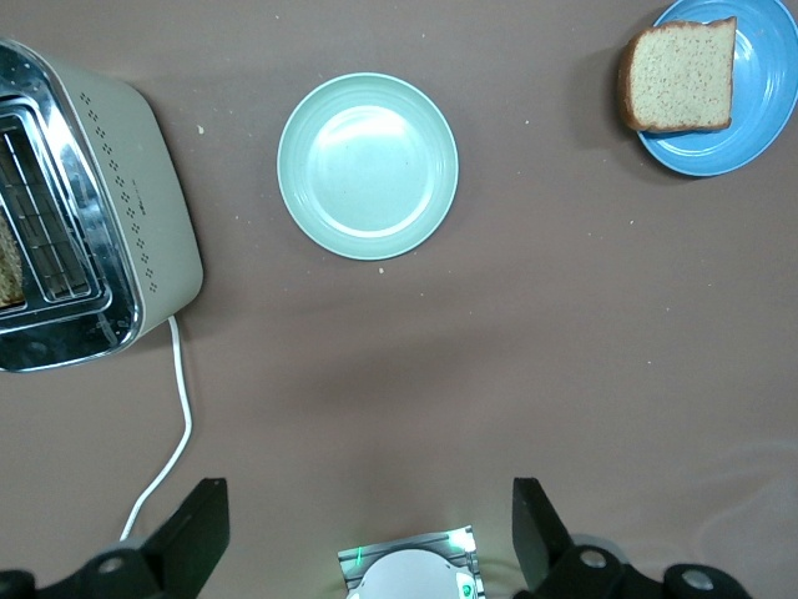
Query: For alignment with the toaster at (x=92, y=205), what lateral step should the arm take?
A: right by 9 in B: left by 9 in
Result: B: left by 9 in
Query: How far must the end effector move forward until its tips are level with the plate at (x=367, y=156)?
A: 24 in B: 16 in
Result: B: 16 in
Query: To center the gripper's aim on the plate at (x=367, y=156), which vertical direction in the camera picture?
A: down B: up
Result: B: up
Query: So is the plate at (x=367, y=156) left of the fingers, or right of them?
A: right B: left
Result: B: left
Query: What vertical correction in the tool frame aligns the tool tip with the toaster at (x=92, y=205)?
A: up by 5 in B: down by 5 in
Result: A: up by 5 in
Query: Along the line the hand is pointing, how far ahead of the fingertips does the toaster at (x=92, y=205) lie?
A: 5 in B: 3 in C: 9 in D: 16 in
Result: C: 9 in
